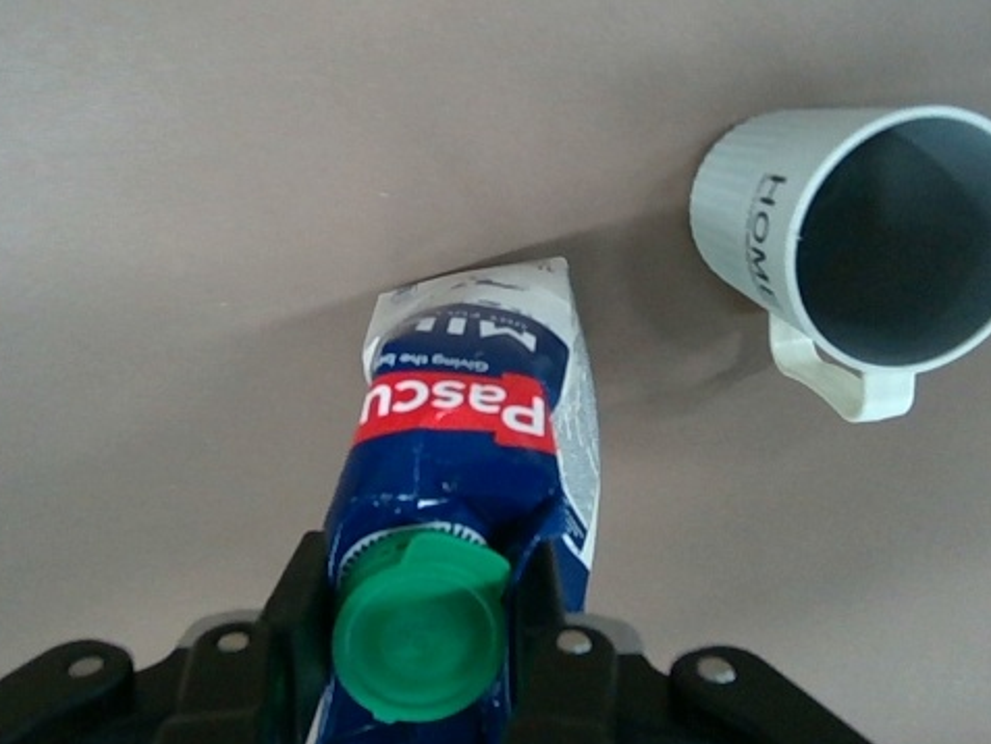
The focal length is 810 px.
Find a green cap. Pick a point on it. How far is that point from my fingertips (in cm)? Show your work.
Where the fingertips would meet: pixel (423, 610), depth ≈ 16.4 cm
Green cap: pixel (420, 632), depth ≈ 13.4 cm
Ahead = object depth - fingertip depth = 13.4 - 16.4 = -3.0 cm
Right of the fingertips ≈ 0.1 cm
Down from the fingertips ≈ -0.8 cm
Total distance = √(ahead² + right² + down²) = √((-3.0)² + 0.1² + (-0.8)²) = 3.1 cm
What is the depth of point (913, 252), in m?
0.30
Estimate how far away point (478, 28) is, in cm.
30.7
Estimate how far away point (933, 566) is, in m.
0.39
